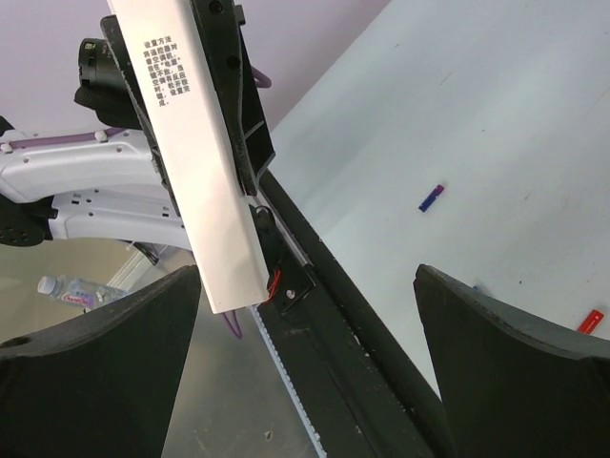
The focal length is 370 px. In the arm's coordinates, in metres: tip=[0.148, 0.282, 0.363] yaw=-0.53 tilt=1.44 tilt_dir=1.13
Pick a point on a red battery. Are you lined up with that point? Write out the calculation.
Red battery: pixel (594, 319)
Where the gripper would land if lowered straight down: (490, 380)
Error right in the picture: about 0.108 m
Error up in the picture: about 0.046 m
Picture right, in the arm's axes = (cos(yaw), sin(yaw)) = (cos(-0.53), sin(-0.53)) = (0.863, -0.506)
Picture up, in the arm's axes = (-sin(yaw), cos(yaw)) = (0.506, 0.863)
Move = error right * picture right + error up * picture up = 0.108 * (0.863, -0.506) + 0.046 * (0.506, 0.863) = (0.116, -0.015) m
Target = tip + move = (0.148, 0.282) + (0.116, -0.015) = (0.264, 0.267) m
Length of the move = sqrt(0.116^2 + (-0.015)^2) = 0.117 m
Lined up (within 0.02 m)? 0.117 >= 0.02, so no
